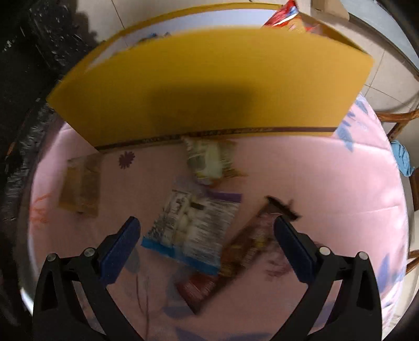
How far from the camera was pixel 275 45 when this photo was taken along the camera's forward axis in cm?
7.4

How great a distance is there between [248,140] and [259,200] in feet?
0.221

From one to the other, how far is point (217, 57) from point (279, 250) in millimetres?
162

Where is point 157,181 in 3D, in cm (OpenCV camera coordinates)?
(-5.5, 1.0, 17.1)

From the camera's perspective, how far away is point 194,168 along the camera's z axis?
13.6 centimetres

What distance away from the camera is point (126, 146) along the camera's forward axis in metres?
0.190

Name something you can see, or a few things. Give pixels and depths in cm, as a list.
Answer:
- flat tan packet (80, 183): 15.6 cm

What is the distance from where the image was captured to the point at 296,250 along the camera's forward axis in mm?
72

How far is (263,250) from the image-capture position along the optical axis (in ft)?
0.409

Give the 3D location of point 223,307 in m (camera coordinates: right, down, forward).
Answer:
(0.014, 0.122, 0.107)

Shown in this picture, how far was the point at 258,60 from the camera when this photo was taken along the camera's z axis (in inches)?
3.40

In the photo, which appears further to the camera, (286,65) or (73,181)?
(73,181)

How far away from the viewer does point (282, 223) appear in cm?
9.3

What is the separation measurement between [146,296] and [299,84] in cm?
23.9

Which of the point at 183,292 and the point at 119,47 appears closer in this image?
the point at 183,292

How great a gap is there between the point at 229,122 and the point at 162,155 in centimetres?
8.6

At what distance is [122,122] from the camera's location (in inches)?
5.71

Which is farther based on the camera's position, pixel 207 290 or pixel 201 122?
pixel 201 122
